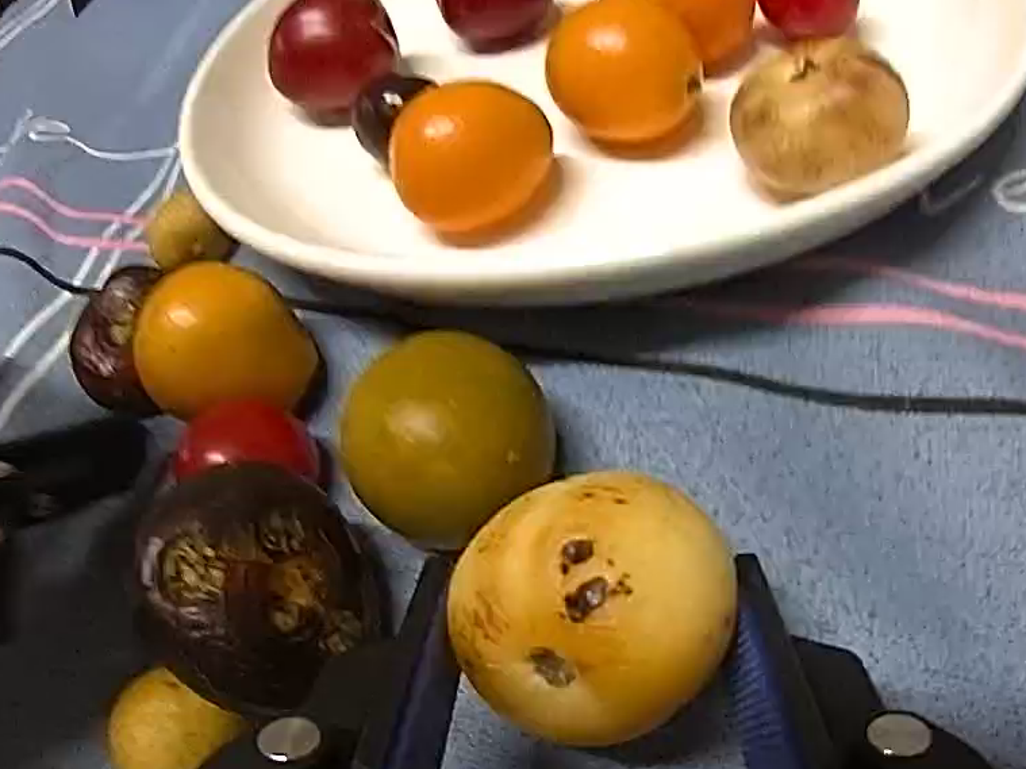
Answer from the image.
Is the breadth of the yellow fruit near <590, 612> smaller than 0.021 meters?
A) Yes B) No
B

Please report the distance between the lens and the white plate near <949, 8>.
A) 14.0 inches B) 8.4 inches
B

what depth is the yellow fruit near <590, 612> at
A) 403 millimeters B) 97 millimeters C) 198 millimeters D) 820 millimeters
B

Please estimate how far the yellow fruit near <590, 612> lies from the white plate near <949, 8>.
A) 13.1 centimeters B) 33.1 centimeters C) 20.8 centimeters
C

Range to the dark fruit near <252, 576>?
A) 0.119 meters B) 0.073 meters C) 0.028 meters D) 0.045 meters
A

